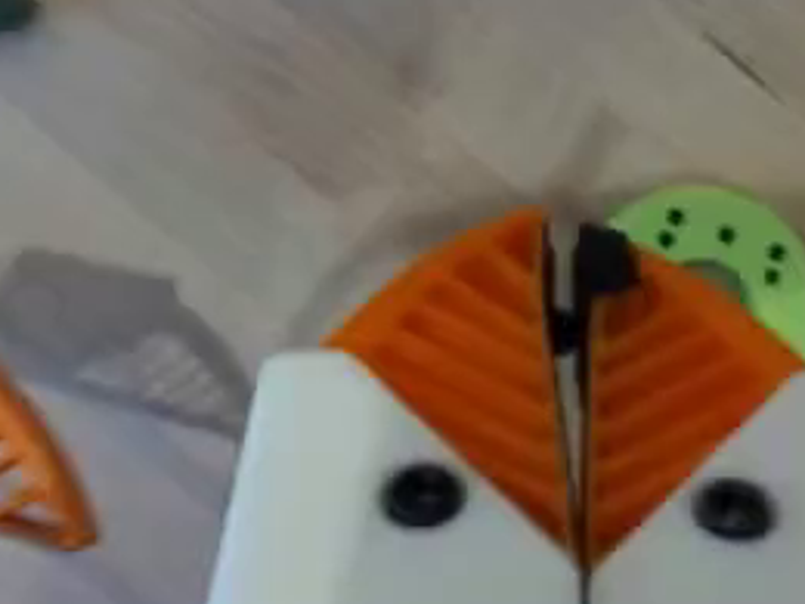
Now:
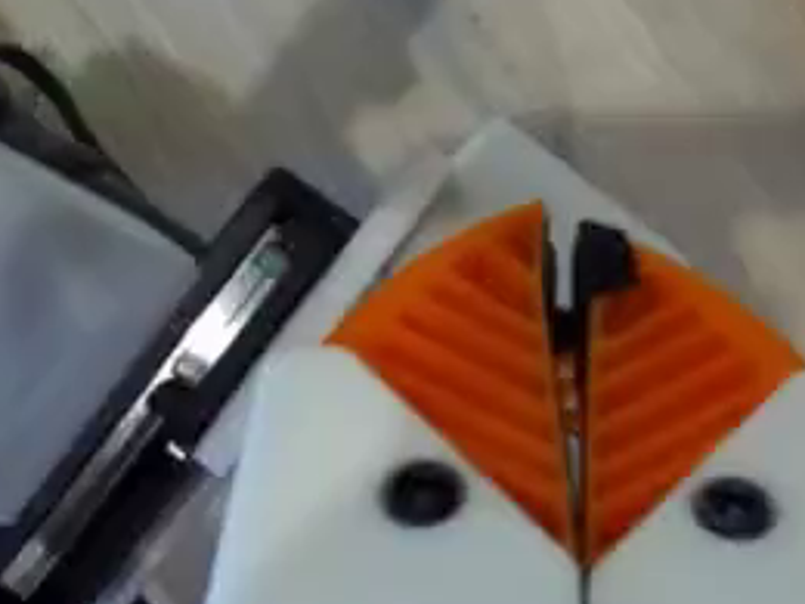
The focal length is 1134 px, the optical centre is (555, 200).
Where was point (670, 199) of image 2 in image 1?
[171, 344]
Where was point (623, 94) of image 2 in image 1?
[99, 256]
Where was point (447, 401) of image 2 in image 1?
on the gripper
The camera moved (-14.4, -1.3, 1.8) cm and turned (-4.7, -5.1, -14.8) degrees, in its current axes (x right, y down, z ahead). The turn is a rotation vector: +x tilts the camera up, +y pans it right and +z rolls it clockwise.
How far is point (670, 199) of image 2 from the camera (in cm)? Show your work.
Match in image 1: (171, 344)
Lens distortion: small
With the camera's turn undone = (171, 344) rotated by (4.7, 5.1, 14.8) degrees = (269, 162)
Shift in x = 269 − 670 = -401 px
Pixels from centre = 269 − 555 = -286 px
Depth = (focal length × move right − pixels from centre × move ahead) / shift = (1134 × (-14.4) − (-286) × 1.8) / (-401) = (-16329.6 − (-514.8)) / (-401) = -15814.8 / (-401) = 39.4 cm
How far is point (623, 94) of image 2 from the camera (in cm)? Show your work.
Match in image 1: (99, 256)
Lens distortion: small
With the camera's turn undone = (99, 256) rotated by (4.7, 5.1, 14.8) degrees = (223, 61)
Shift in x = 223 − 623 = -400 px
Pixels from centre = 223 − 555 = -332 px
Depth = (focal length × move right − pixels from centre × move ahead) / shift = (1134 × (-14.4) − (-332) × 1.8) / (-400) = (-16329.6 − (-597.6)) / (-400) = -15732 / (-400) = 39.3 cm
